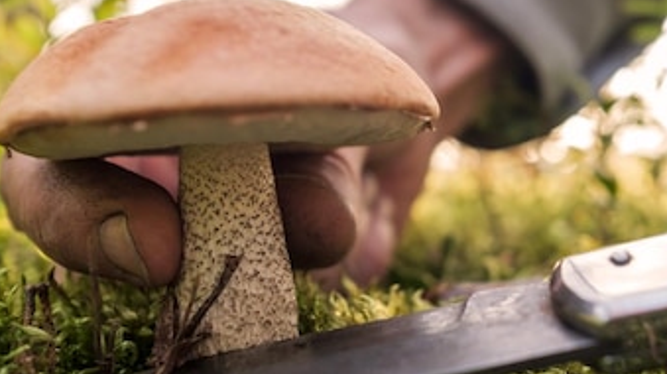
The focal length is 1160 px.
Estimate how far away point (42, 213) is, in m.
0.22
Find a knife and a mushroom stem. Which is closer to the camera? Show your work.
Knife: at (506, 329), depth ≈ 18.0 cm
Mushroom stem: at (241, 239), depth ≈ 21.1 cm
Compare the depths: 18.0 < 21.1
Answer: knife
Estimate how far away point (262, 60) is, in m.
0.17
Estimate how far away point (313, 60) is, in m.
0.17
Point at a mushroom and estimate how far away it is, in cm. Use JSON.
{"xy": [215, 136], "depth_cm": 18.0}
